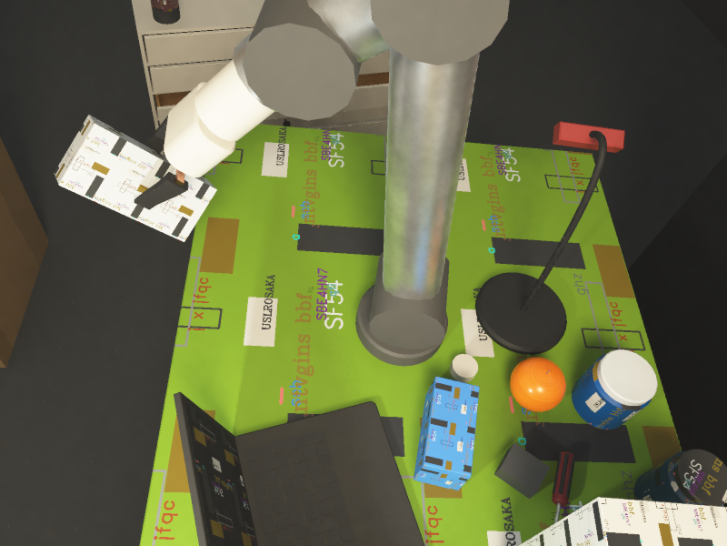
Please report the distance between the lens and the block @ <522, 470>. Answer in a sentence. Along the camera's viewing axis, the block @ <522, 470> is 862mm out.
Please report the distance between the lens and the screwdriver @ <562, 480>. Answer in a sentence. Along the camera's viewing axis, the screwdriver @ <562, 480> is 868mm out.
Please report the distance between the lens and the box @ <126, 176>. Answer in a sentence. Along the camera's viewing axis, the box @ <126, 176> is 763mm out.
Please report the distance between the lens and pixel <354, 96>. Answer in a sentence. Along the camera's viewing axis, pixel <354, 96> is 2114mm out.
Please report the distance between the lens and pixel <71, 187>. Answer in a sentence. Along the camera's viewing axis, pixel <71, 187> is 736mm out.
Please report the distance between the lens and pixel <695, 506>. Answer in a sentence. Along the camera's viewing axis, pixel <695, 506> is 587mm out.
